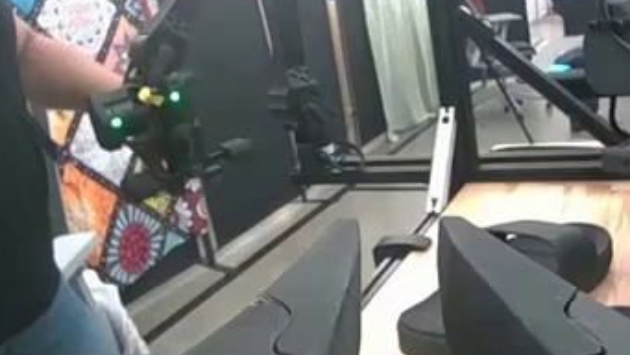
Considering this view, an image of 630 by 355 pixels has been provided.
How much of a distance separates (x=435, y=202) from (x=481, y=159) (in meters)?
0.147

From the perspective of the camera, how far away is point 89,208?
8.028 ft

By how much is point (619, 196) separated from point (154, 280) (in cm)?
239.2

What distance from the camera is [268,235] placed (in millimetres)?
3441

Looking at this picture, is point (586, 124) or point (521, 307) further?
point (586, 124)

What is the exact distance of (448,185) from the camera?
771mm

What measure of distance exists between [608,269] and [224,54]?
2.807m

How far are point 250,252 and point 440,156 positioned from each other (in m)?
2.601

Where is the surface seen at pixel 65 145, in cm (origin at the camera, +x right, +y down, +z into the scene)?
(-95.8, -12.9, 235.0)

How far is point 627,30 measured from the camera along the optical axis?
0.455m

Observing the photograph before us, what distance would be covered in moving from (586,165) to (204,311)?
2.223 metres

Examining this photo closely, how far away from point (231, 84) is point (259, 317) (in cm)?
319.8

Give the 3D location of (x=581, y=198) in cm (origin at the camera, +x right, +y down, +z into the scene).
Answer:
(32.0, 2.5, 70.2)

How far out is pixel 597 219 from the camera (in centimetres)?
63.8

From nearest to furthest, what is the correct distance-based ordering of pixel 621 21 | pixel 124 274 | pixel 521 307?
pixel 521 307
pixel 621 21
pixel 124 274

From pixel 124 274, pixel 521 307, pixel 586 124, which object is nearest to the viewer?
pixel 521 307

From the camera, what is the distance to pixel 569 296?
0.072 metres

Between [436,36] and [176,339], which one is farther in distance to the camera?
[176,339]

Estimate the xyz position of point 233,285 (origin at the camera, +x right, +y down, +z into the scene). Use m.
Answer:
(-0.382, 0.511, 2.929)

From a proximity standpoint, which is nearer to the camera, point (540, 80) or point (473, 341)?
point (473, 341)

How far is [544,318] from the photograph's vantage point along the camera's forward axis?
6.7 centimetres

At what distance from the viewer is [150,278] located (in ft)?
9.038

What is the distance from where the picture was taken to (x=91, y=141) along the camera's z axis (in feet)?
8.037
